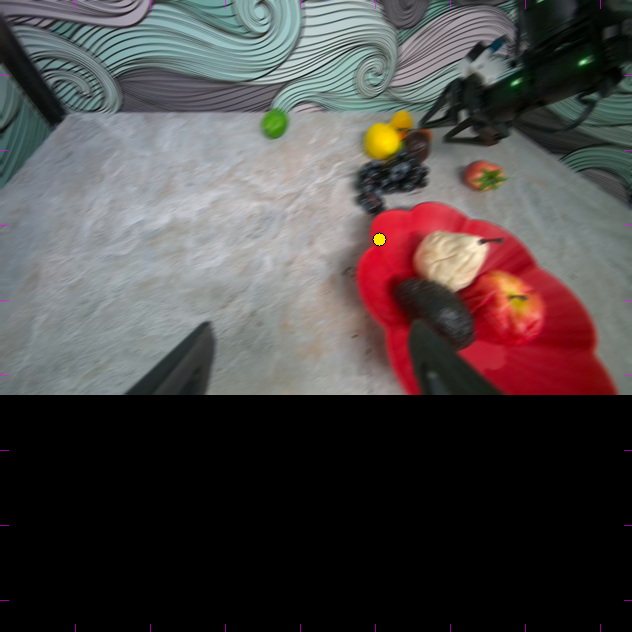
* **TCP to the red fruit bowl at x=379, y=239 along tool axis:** 17.7 cm.
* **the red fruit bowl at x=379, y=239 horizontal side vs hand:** Right.
